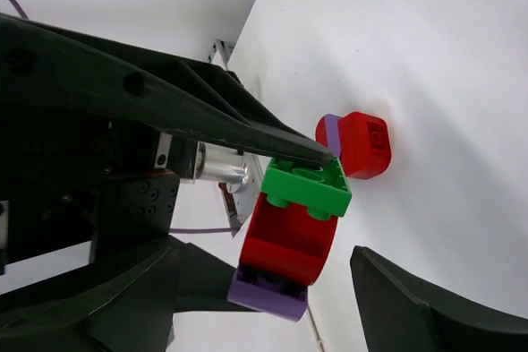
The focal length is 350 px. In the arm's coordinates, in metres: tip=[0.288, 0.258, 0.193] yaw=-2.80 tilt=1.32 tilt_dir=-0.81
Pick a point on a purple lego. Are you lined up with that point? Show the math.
Purple lego: pixel (260, 290)
Going straight down, the gripper lands at: (501, 264)
Error right in the image ≈ 0.003 m
Error up in the image ≈ -0.015 m
Image right, in the arm's axes = (cos(yaw), sin(yaw)) = (cos(-2.80), sin(-2.80)) = (-0.942, -0.335)
Image up, in the arm's axes = (-sin(yaw), cos(yaw)) = (0.335, -0.942)
Move = error right × image right + error up × image up = 0.003 × (-0.942, -0.335) + (-0.015) × (0.335, -0.942) = (-0.008, 0.013) m
Target = tip + move = (0.288, 0.258) + (-0.008, 0.013) = (0.280, 0.271) m
Length of the move = √((-0.008)² + 0.013²) = 0.015 m
Lined up (within 0.02 m)? 0.015 < 0.02, so yes
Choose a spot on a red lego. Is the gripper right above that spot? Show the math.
Red lego: pixel (288, 243)
Going straight down, the gripper lands at: (501, 264)
Error right in the image ≈ 0.018 m (as if seen from straight overhead; perspective puts the point's pixel left of the landing spot)
Error up in the image ≈ 0.003 m
Image right, in the arm's axes = (cos(yaw), sin(yaw)) = (cos(-2.80), sin(-2.80)) = (-0.942, -0.335)
Image up, in the arm's axes = (-sin(yaw), cos(yaw)) = (0.335, -0.942)
Move = error right × image right + error up × image up = 0.018 × (-0.942, -0.335) + 0.003 × (0.335, -0.942) = (-0.016, -0.009) m
Target = tip + move = (0.288, 0.258) + (-0.016, -0.009) = (0.272, 0.249) m
Length of the move = √((-0.016)² + (-0.009)²) = 0.018 m
Lined up (within 0.02 m)? 0.018 < 0.02, so yes
